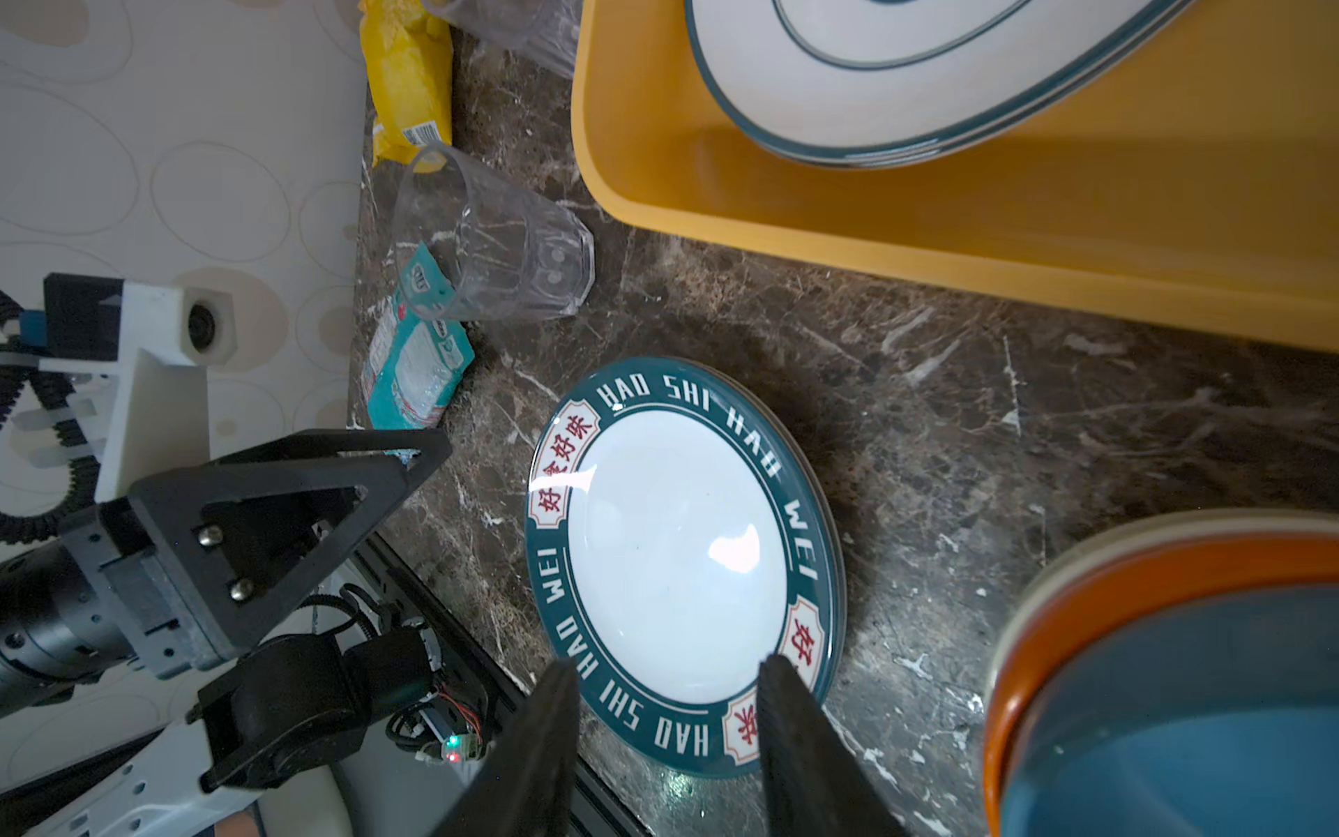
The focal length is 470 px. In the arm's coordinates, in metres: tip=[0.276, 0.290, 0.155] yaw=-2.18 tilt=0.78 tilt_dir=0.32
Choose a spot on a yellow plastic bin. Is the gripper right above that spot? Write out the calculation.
Yellow plastic bin: at (1151, 204)
Spot straight below the gripper: (865, 528)
Error right in the picture ≈ 0.085 m
Error up in the picture ≈ 0.111 m
Picture right, in the arm's axes = (cos(yaw), sin(yaw)) = (cos(-2.18), sin(-2.18)) = (-0.572, -0.820)
Picture up, in the arm's axes = (-sin(yaw), cos(yaw)) = (0.820, -0.572)
Move = error right × picture right + error up × picture up = 0.085 × (-0.572, -0.820) + 0.111 × (0.820, -0.572) = (0.042, -0.133) m
Target = tip + move = (0.276, 0.290) + (0.042, -0.133) = (0.318, 0.157) m
Length of the move = √(0.042² + (-0.133)²) = 0.139 m
Lined up (within 0.02 m)? 0.139 ≥ 0.02, so no
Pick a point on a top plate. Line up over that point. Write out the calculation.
Top plate: at (681, 545)
Spot straight below the gripper: (865, 528)
Error right in the picture ≈ -0.094 m
Error up in the picture ≈ -0.022 m
Picture right, in the arm's axes = (cos(yaw), sin(yaw)) = (cos(-2.18), sin(-2.18)) = (-0.572, -0.820)
Picture up, in the arm's axes = (-sin(yaw), cos(yaw)) = (0.820, -0.572)
Move = error right × picture right + error up × picture up = -0.094 × (-0.572, -0.820) + (-0.022) × (0.820, -0.572) = (0.036, 0.090) m
Target = tip + move = (0.276, 0.290) + (0.036, 0.090) = (0.312, 0.380) m
Length of the move = √(0.036² + 0.090²) = 0.097 m
Lined up before the move (within 0.02 m)? 0.097 ≥ 0.02, so no
